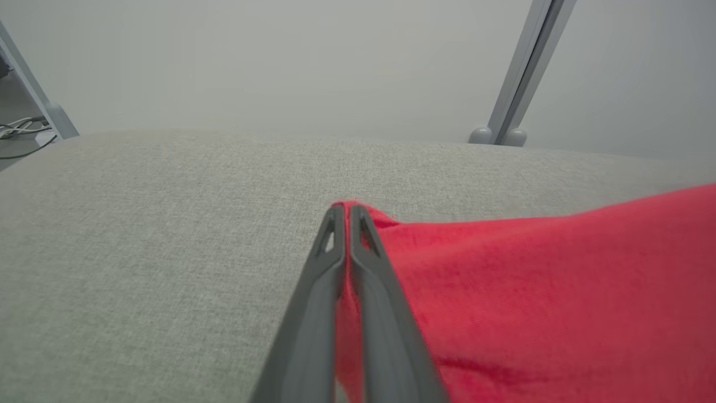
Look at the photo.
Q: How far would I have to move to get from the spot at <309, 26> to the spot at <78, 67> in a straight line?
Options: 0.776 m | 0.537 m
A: 0.537 m
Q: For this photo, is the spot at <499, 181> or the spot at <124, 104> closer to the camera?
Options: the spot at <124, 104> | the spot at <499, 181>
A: the spot at <499, 181>
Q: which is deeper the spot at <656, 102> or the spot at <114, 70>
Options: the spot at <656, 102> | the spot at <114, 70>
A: the spot at <114, 70>
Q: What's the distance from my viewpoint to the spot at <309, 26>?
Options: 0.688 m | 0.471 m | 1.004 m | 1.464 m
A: 0.471 m
